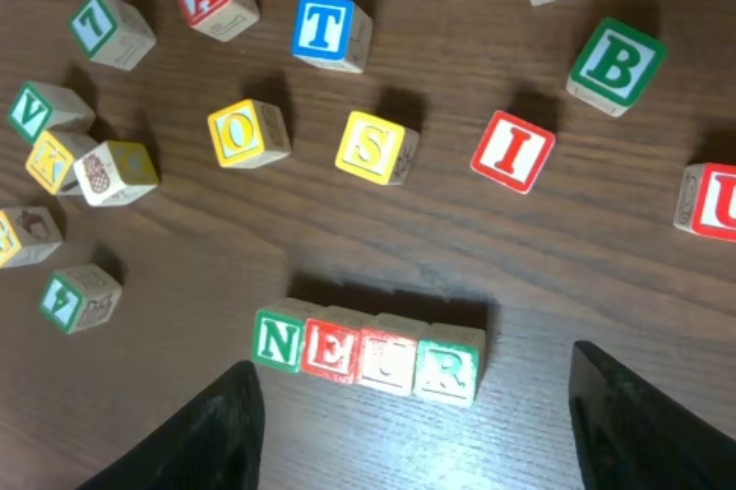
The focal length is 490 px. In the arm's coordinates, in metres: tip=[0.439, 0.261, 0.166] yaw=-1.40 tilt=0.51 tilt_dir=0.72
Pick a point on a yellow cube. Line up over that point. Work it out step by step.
Yellow cube: at (377, 153)
Where the gripper would land: (494, 282)
Error right in the picture ≈ -0.054 m
Error up in the picture ≈ 0.064 m
Picture right, in the arm's axes = (cos(yaw), sin(yaw)) = (cos(-1.40), sin(-1.40)) = (0.170, -0.985)
Picture up, in the arm's axes = (-sin(yaw), cos(yaw)) = (0.985, 0.170)
Move = error right × picture right + error up × picture up = -0.054 × (0.170, -0.985) + 0.064 × (0.985, 0.170) = (0.054, 0.064) m
Goal = tip + move = (0.439, 0.261) + (0.054, 0.064) = (0.493, 0.325) m
Distance to move = √(0.054² + 0.064²) = 0.084 m
Lined up before moving (within 0.02 m)? 0.084 ≥ 0.02, so no
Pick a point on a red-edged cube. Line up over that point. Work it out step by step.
Red-edged cube: at (515, 149)
Where the gripper would land: (494, 282)
Error right in the picture ≈ 0.012 m
Error up in the picture ≈ 0.065 m
Picture right, in the arm's axes = (cos(yaw), sin(yaw)) = (cos(-1.40), sin(-1.40)) = (0.170, -0.985)
Picture up, in the arm's axes = (-sin(yaw), cos(yaw)) = (0.985, 0.170)
Move = error right × picture right + error up × picture up = 0.012 × (0.170, -0.985) + 0.065 × (0.985, 0.170) = (0.066, -0.001) m
Goal = tip + move = (0.439, 0.261) + (0.066, -0.001) = (0.505, 0.260) m
Distance to move = √(0.066² + (-0.001)²) = 0.066 m
Lined up before moving (within 0.02 m)? 0.066 ≥ 0.02, so no
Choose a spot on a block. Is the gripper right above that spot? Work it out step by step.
Block: at (730, 196)
Where the gripper would land: (494, 282)
Error right in the picture ≈ 0.099 m
Error up in the picture ≈ 0.043 m
Picture right, in the arm's axes = (cos(yaw), sin(yaw)) = (cos(-1.40), sin(-1.40)) = (0.170, -0.985)
Picture up, in the arm's axes = (-sin(yaw), cos(yaw)) = (0.985, 0.170)
Move = error right × picture right + error up × picture up = 0.099 × (0.170, -0.985) + 0.043 × (0.985, 0.170) = (0.059, -0.090) m
Goal = tip + move = (0.439, 0.261) + (0.059, -0.090) = (0.498, 0.171) m
Distance to move = √(0.059² + (-0.090)²) = 0.108 m
Lined up (within 0.02 m)? 0.108 ≥ 0.02, so no
